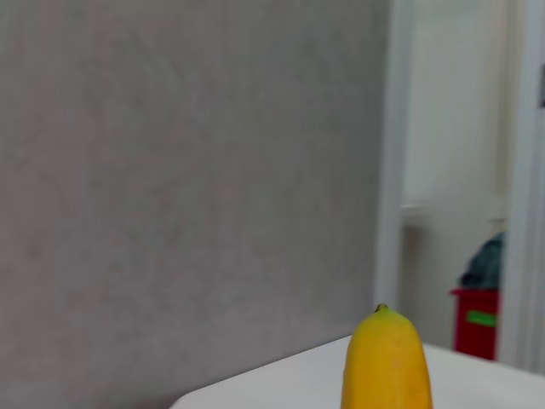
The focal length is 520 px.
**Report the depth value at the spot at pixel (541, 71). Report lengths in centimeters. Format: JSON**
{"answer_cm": 117.6}

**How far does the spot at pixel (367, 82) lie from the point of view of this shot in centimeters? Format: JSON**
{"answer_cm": 81.8}

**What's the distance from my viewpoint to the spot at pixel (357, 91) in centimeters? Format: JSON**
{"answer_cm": 80.1}

